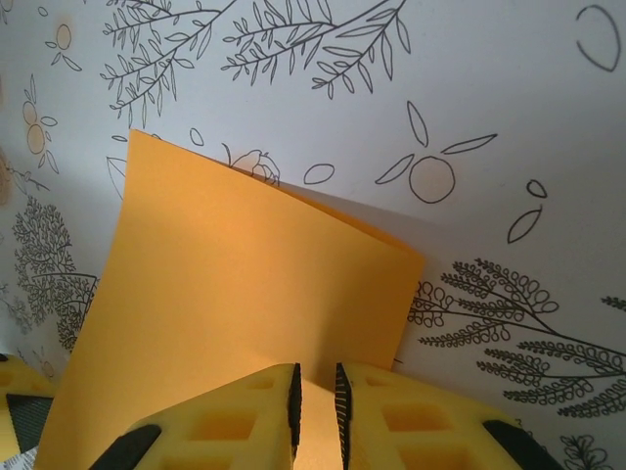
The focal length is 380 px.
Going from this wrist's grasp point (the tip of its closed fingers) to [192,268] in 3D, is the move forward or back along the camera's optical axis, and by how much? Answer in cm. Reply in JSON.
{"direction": "forward", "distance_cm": 2.0}

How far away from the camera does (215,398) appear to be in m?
0.073

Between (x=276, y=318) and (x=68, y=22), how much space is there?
12.0 centimetres

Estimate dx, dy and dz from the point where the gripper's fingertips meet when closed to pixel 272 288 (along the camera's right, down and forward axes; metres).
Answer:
(-0.012, -0.022, 0.006)

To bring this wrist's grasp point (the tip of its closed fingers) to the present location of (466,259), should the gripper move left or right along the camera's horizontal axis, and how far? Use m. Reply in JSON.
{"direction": "right", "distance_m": 0.029}

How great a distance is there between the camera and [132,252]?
126 millimetres

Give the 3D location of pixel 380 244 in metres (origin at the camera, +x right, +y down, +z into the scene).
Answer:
(0.014, 0.002, 0.083)

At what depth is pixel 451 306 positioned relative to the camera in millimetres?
78

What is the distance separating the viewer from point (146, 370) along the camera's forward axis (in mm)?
131

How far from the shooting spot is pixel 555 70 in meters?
0.063

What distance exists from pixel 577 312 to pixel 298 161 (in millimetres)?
64

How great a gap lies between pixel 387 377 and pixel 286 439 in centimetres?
2.4

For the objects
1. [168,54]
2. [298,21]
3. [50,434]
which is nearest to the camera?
[298,21]

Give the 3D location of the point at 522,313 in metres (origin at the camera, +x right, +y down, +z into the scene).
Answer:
(0.039, 0.015, 0.072)

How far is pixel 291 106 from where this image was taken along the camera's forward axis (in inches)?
3.51

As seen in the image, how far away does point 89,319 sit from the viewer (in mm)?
146

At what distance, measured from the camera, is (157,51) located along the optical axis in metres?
0.108

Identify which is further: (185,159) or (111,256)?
(111,256)

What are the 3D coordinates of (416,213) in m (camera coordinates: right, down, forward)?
(0.021, -0.004, 0.079)

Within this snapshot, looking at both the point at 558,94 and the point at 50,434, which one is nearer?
the point at 558,94

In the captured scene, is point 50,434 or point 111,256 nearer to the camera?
point 111,256

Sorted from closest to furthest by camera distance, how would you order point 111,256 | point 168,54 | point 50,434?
point 168,54, point 111,256, point 50,434

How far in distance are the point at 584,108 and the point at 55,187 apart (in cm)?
16.7

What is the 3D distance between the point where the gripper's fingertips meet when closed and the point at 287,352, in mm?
12

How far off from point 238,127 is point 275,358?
0.201ft

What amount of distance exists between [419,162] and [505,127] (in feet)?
0.054

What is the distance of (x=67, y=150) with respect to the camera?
13.7 cm
